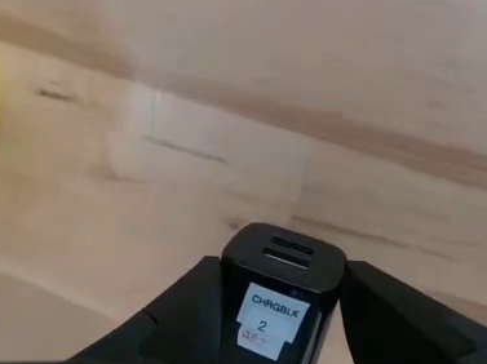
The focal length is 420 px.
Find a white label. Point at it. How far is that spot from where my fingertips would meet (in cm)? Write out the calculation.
Where the fingertips would meet: pixel (286, 273), depth ≈ 10.9 cm
White label: pixel (271, 313), depth ≈ 9.5 cm
Forward = object depth - fingertip depth = 9.5 - 10.9 = -1.4 cm
Right of the fingertips ≈ -0.5 cm
Down from the fingertips ≈ 0.7 cm
Distance = sqrt(forward^2 + right^2 + down^2) = sqrt((-1.4)^2 + (-0.5)^2 + 0.7^2) = 1.6 cm
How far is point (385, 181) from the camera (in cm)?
12.3
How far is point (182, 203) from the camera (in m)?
0.142
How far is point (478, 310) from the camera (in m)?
0.126
